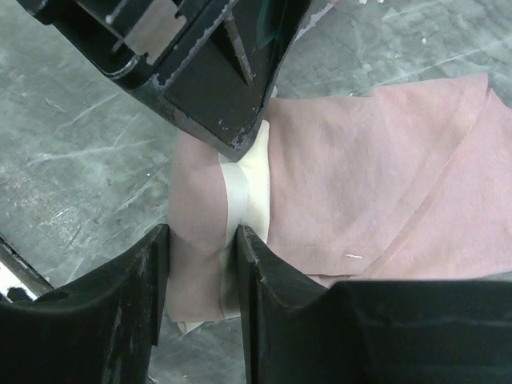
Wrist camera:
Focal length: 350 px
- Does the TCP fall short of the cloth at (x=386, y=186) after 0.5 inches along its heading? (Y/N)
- Y.
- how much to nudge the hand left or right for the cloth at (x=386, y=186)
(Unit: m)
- 0.084 meters right.
